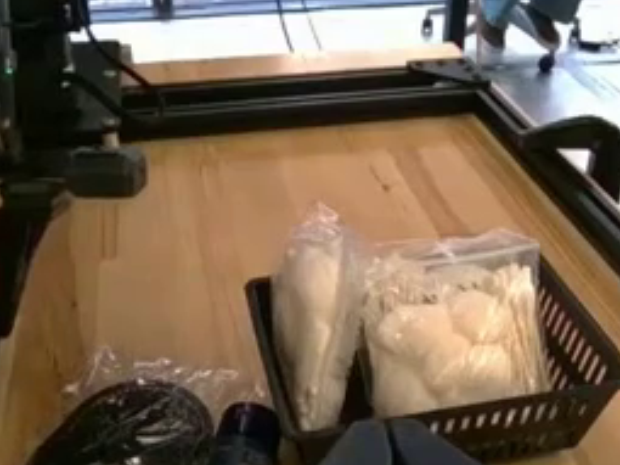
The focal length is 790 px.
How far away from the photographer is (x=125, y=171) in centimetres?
38.4

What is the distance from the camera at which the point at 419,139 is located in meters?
0.662

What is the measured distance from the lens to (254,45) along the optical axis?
327.2cm

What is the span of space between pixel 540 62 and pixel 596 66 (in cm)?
22.3

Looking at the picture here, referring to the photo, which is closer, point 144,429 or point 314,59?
point 144,429

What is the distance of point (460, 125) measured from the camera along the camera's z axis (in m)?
0.685

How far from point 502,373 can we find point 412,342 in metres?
0.044

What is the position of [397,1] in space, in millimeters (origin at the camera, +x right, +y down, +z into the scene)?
(386, -1007, 3588)

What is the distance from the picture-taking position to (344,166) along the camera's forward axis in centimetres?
61.9

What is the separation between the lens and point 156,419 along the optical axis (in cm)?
37.1

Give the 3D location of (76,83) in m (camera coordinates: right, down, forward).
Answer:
(-0.185, -0.116, 0.642)

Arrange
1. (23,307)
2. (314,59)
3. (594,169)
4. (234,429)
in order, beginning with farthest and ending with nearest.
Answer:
(314,59) > (594,169) > (23,307) > (234,429)

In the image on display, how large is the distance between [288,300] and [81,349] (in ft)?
0.480

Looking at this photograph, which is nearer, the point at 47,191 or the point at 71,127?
the point at 47,191

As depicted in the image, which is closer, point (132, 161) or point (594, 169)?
point (132, 161)

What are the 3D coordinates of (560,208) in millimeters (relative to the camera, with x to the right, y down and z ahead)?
(177, -16, 560)

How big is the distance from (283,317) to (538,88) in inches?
113.18

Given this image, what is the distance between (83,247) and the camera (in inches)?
20.55

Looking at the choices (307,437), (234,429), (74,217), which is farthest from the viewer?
(74,217)

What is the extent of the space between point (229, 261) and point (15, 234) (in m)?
0.147

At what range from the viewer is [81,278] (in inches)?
19.23

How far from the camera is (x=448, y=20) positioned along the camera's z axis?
2659mm

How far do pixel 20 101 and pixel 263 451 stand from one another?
408 millimetres
